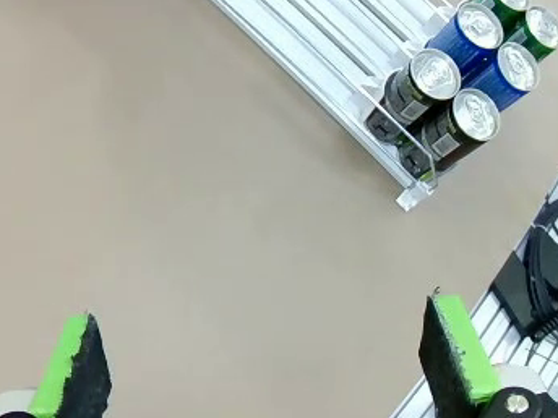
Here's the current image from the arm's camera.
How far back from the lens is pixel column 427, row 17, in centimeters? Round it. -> about 69 centimeters
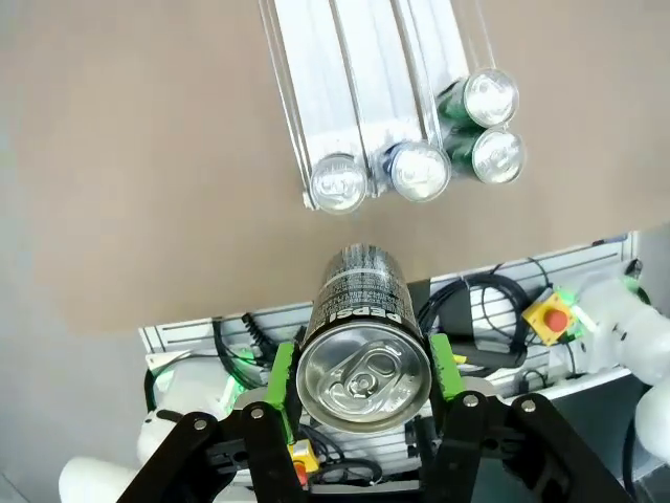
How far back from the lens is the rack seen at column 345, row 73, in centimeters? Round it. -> about 41 centimeters
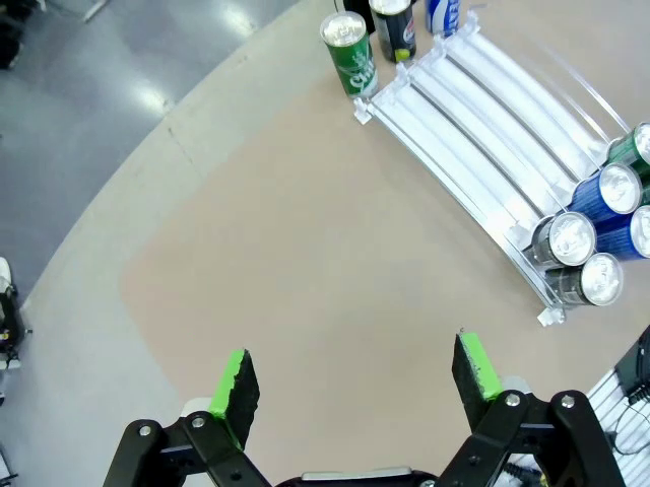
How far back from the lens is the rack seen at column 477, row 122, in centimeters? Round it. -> about 44 centimeters
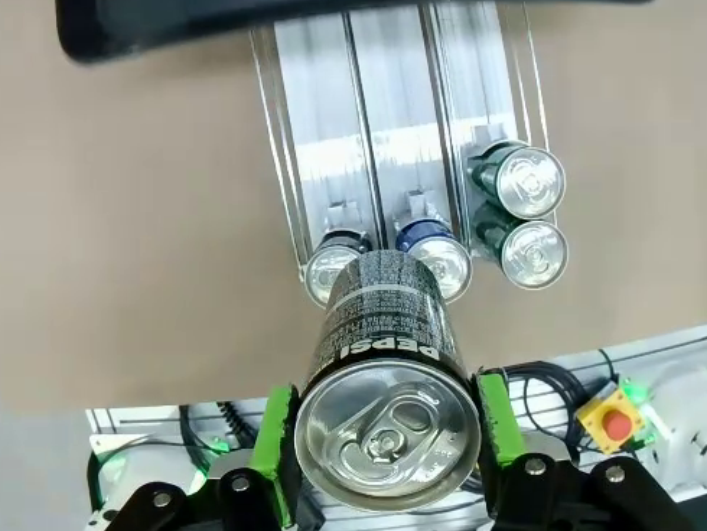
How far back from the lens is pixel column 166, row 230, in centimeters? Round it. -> about 52 centimeters
